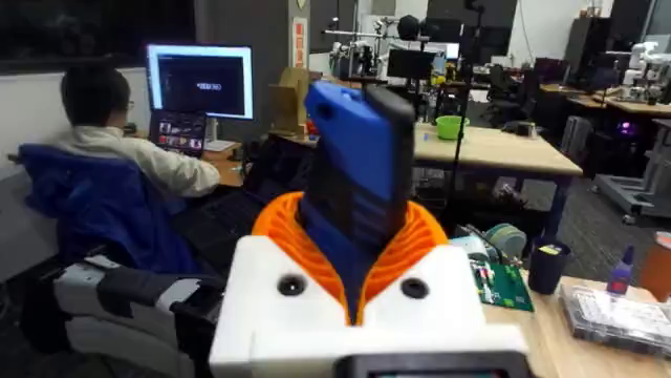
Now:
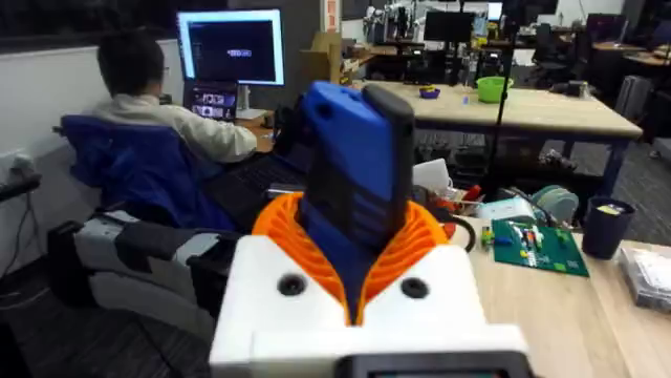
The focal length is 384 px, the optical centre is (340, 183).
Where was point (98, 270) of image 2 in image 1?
[76, 315]
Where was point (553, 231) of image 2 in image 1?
[503, 268]
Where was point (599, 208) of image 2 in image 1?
[541, 248]
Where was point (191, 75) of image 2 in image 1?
[158, 106]
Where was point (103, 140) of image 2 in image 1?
[65, 171]
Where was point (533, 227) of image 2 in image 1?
[485, 264]
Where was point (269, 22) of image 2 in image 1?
[240, 58]
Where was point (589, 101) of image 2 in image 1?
[537, 140]
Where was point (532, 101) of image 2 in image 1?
[486, 139]
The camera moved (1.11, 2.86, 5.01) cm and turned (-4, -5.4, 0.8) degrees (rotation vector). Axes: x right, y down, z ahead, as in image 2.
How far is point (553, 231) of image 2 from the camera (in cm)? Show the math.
Match in image 1: (503, 268)
Lens distortion: small
Corrected for the turn = (503, 268) rotated by (4, 5.4, -0.8) degrees = (546, 241)
Parallax in y = 241 - 231 = 10 px
Pixels from centre = 241 - 183 = 58 px
Depth = (focal length · move down - pixels from centre · move ahead) / parallax = (384 · 2.86 - 58 · 5.01) / 10 = (1098.24 - 290.58) / 10 = 807.66 / 10 = 80.8 cm
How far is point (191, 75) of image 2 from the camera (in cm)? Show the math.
Match in image 1: (158, 106)
Lens distortion: small
Corrected for the turn = (158, 106) rotated by (4, 5.4, -0.8) degrees = (197, 84)
Parallax in y = 84 - 75 = 9 px, too small to triangulate
Estimated depth ≈ 198.8 cm
